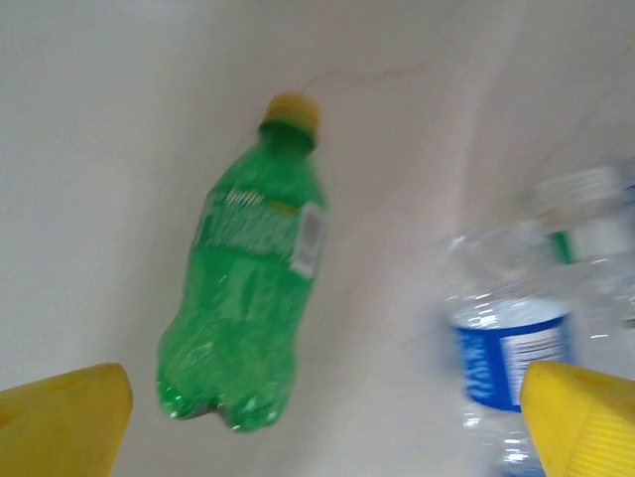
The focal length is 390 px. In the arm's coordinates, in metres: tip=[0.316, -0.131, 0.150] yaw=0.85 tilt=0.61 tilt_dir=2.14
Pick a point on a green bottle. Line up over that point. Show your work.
Green bottle: pixel (248, 318)
Spot straight below the gripper: (291, 342)
Offset right in the picture ≈ -0.018 m
Offset up in the picture ≈ 0.012 m
Picture right, in the arm's axes = (cos(yaw), sin(yaw)) = (cos(0.85), sin(0.85)) = (0.660, 0.751)
Picture up, in the arm's axes = (-sin(yaw), cos(yaw)) = (-0.751, 0.660)
Move = offset right × picture right + offset up × picture up = -0.018 × (0.660, 0.751) + 0.012 × (-0.751, 0.660) = (-0.021, -0.006) m
New position = tip + move = (0.316, -0.131) + (-0.021, -0.006) = (0.295, -0.137) m
Distance to move = √((-0.021)² + (-0.006)²) = 0.022 m
Already lined up (within 0.02 m)? 0.022 ≥ 0.02, so no
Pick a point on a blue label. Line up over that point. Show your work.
Blue label: pixel (511, 348)
Spot straight below the gripper: (291, 342)
Offset right in the picture ≈ 0.104 m
Offset up in the picture ≈ -0.006 m
Picture right, in the arm's axes = (cos(yaw), sin(yaw)) = (cos(0.85), sin(0.85)) = (0.660, 0.751)
Picture up, in the arm's axes = (-sin(yaw), cos(yaw)) = (-0.751, 0.660)
Move = offset right × picture right + offset up × picture up = 0.104 × (0.660, 0.751) + (-0.006) × (-0.751, 0.660) = (0.073, 0.074) m
New position = tip + move = (0.316, -0.131) + (0.073, 0.074) = (0.389, -0.057) m
Distance to move = √(0.073² + 0.074²) = 0.104 m
Already lined up (within 0.02 m)? 0.104 ≥ 0.02, so no
